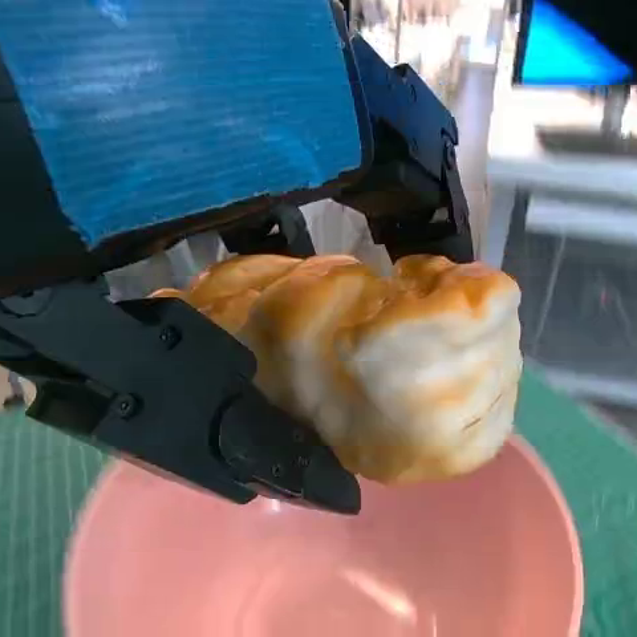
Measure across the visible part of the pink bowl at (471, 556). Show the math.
True size ≈ 19.6 cm
Edge pixels: (73, 538), (576, 538)
Apparent size = 576 − 73 = 503 px
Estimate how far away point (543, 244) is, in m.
1.05
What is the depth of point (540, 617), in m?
0.21
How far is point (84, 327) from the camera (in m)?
0.07
